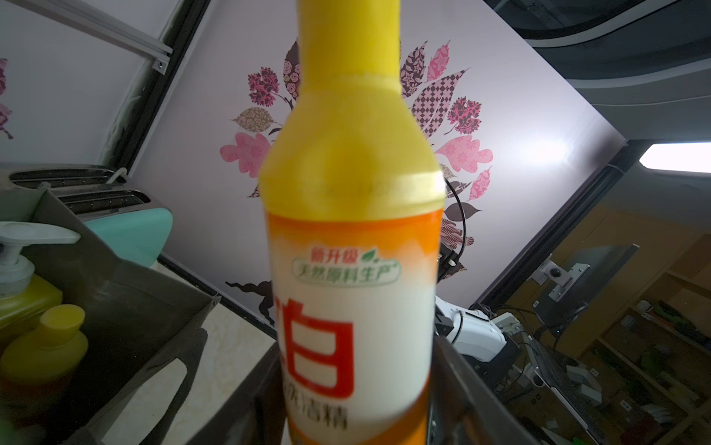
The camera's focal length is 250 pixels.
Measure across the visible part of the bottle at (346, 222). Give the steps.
Actual size ~ 4.6 cm
Edges: (266, 222), (440, 222)
Apparent size = 440 - 266 = 174 px
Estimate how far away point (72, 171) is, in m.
0.432
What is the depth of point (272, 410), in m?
0.076
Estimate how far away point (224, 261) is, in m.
0.735
